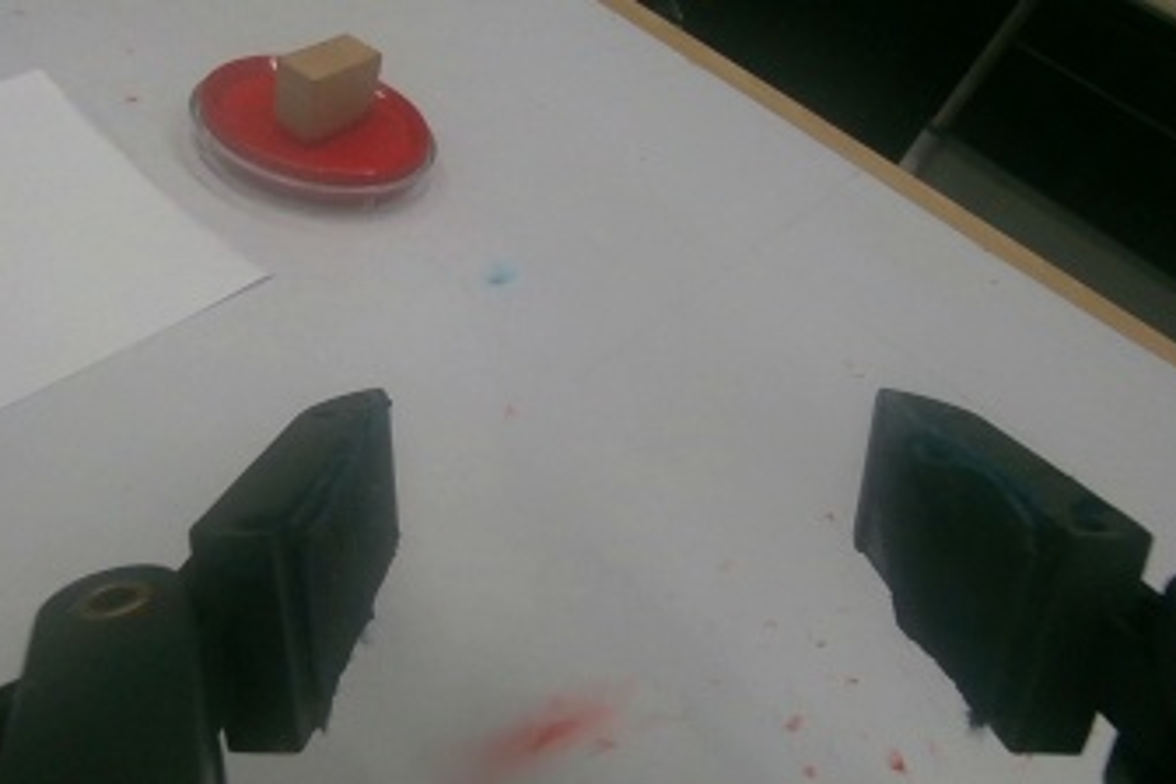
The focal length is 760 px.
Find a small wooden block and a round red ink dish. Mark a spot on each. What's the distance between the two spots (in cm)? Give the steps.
Small wooden block: at (330, 71), depth ~ 23.5 cm
Round red ink dish: at (362, 166), depth ~ 24.8 cm
Offset in the image plane ~ 2.6 cm
Depth offset = 24.8 - 23.5 = 1.3 cm
Total distance = sqrt(offset in the image plane**2 + depth offset**2) = sqrt(2.6**2 + 1.3**2) = 2.9 cm
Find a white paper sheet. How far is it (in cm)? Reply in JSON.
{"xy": [15, 257], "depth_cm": 19.5}
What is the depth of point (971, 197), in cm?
156.0
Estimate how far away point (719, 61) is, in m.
0.530
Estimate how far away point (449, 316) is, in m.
0.235
